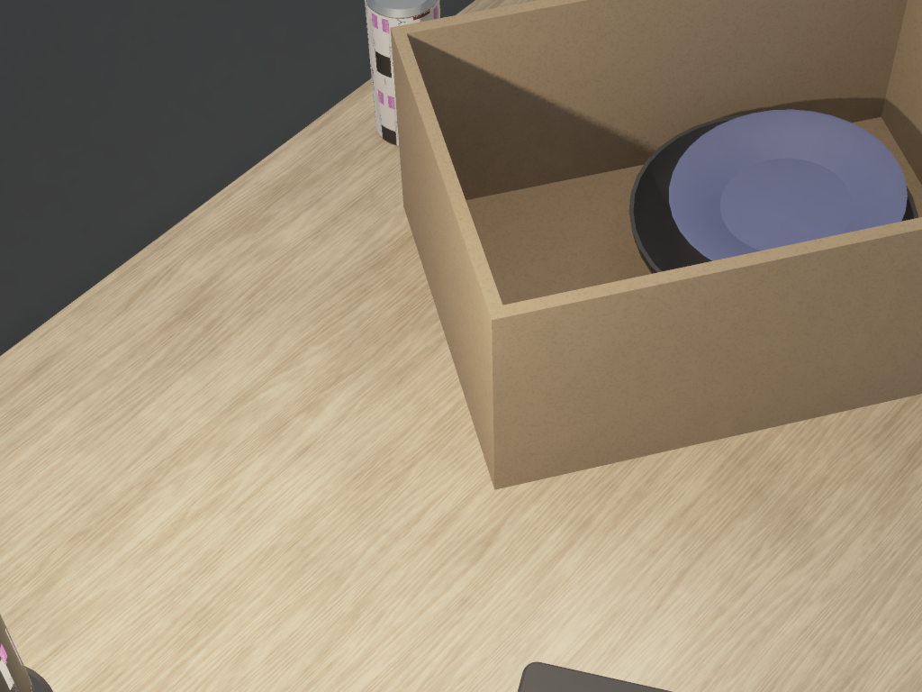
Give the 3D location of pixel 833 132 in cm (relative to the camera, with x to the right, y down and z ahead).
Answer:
(26.4, -15.1, 120.8)

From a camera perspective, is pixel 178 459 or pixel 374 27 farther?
pixel 374 27

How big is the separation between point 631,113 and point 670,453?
265 millimetres

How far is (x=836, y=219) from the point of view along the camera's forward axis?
1.171 meters

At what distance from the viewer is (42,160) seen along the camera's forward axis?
2.303m

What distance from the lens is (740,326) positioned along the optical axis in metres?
1.025

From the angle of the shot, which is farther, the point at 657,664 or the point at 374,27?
the point at 374,27

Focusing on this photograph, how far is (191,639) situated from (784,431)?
0.404 m

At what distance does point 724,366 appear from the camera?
1053mm

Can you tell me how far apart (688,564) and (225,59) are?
60.83 inches

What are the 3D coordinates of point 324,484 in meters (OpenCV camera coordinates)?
(-0.088, 0.089, 1.100)

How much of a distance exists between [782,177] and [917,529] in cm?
27.6

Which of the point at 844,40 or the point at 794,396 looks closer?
the point at 794,396

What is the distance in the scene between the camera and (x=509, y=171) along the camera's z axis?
4.069ft

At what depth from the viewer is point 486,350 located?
3.293ft

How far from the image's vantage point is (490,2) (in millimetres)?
1397

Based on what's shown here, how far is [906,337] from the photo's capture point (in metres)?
1.078
